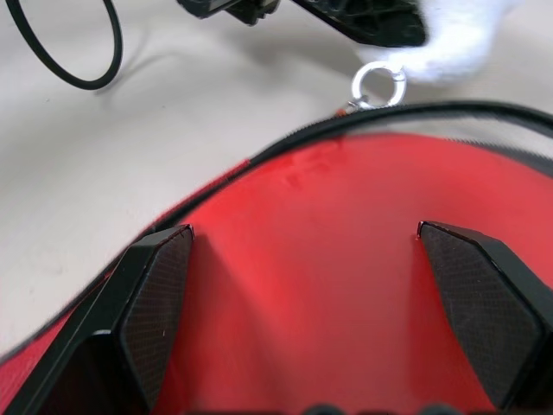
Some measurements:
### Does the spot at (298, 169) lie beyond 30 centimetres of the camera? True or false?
False

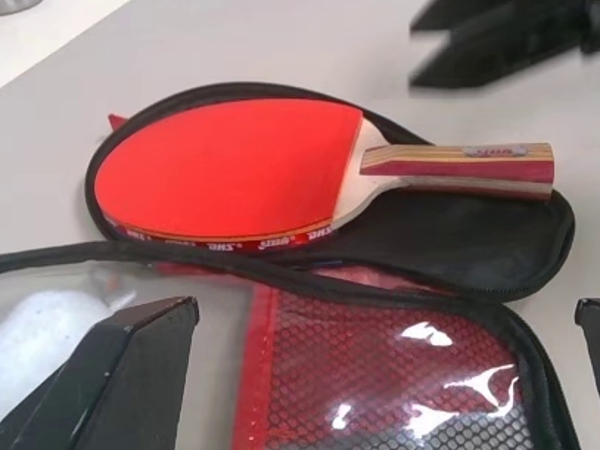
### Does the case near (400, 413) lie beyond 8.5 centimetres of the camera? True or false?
True

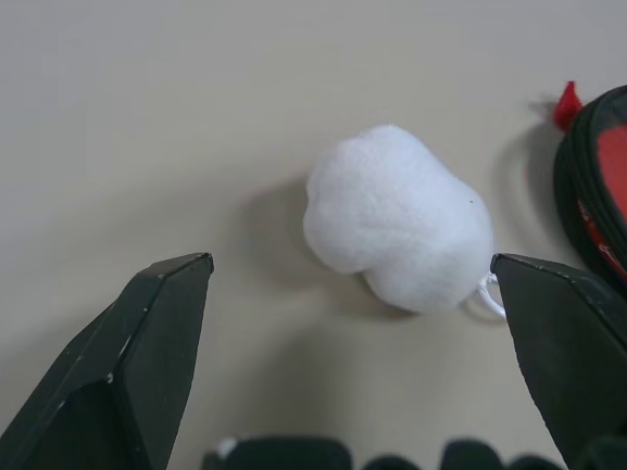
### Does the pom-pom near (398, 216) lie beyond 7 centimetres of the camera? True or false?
True

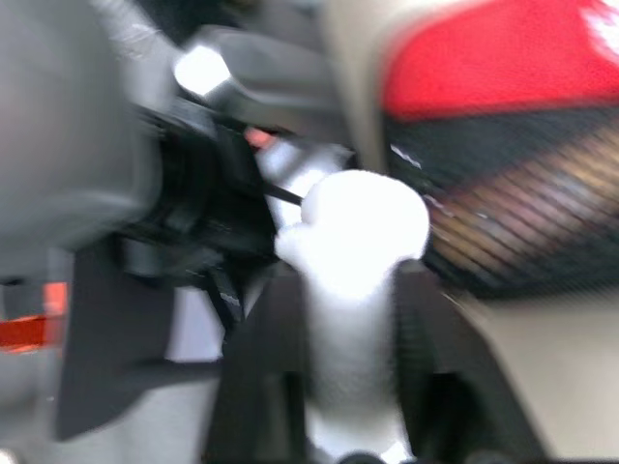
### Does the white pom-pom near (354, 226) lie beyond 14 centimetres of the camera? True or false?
False

